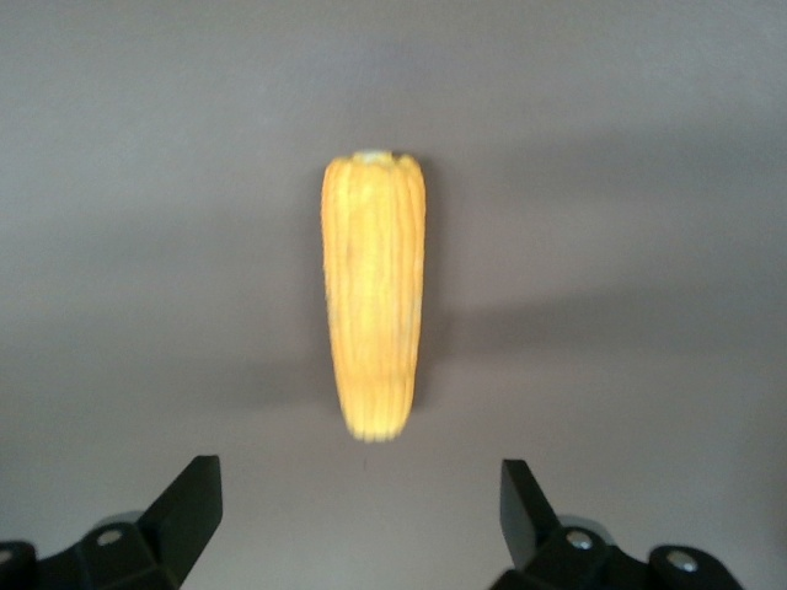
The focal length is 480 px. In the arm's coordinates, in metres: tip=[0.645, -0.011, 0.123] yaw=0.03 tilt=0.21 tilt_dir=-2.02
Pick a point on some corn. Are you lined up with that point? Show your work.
Corn: at (373, 309)
Going straight down, the gripper lands at: (389, 365)
Offset right in the picture ~ -0.007 m
Offset up in the picture ~ 0.032 m
Picture right, in the arm's axes = (cos(yaw), sin(yaw)) = (cos(0.03), sin(0.03)) = (1.000, 0.030)
Picture up, in the arm's axes = (-sin(yaw), cos(yaw)) = (-0.030, 1.000)
Move = offset right * picture right + offset up * picture up = -0.007 * (1.000, 0.030) + 0.032 * (-0.030, 1.000) = (-0.008, 0.032) m
New position = tip + move = (0.645, -0.011) + (-0.008, 0.032) = (0.637, 0.021) m
Length of the move = sqrt((-0.008)**2 + 0.032**2) = 0.033 m
Lined up (within 0.02 m)? 0.033 >= 0.02, so no
